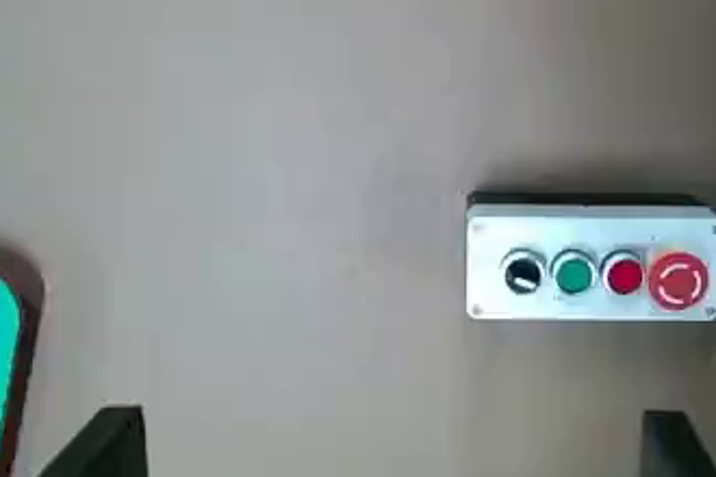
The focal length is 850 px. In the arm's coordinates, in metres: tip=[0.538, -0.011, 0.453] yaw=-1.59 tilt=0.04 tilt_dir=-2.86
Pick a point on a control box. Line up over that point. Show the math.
Control box: at (593, 261)
Where the gripper would land: (435, 114)
Offset right in the picture ≈ 0.105 m
Offset up in the picture ≈ -0.089 m
Picture right, in the arm's axes = (cos(yaw), sin(yaw)) = (cos(-1.59), sin(-1.59)) = (-0.019, -1.000)
Picture up, in the arm's axes = (-sin(yaw), cos(yaw)) = (1.000, -0.019)
Move = offset right · picture right + offset up · picture up = 0.105 · (-0.019, -1.000) + (-0.089) · (1.000, -0.019) = (-0.091, -0.103) m
Target = tip + move = (0.538, -0.011) + (-0.091, -0.103) = (0.447, -0.114) m
Distance to move = √((-0.091)² + (-0.103)²) = 0.137 m
Lined up to begin with (within 0.02 m)? 0.137 ≥ 0.02, so no
